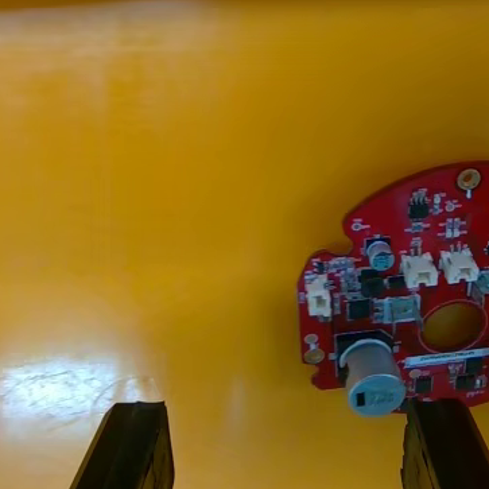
Input: Which side, right or left, should the arm veer to deliberately nudge the silver capacitor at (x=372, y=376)?
Output: right
Input: Would lifting the silver capacitor straight up in the picture leave it on the right side of the image?
Output: yes
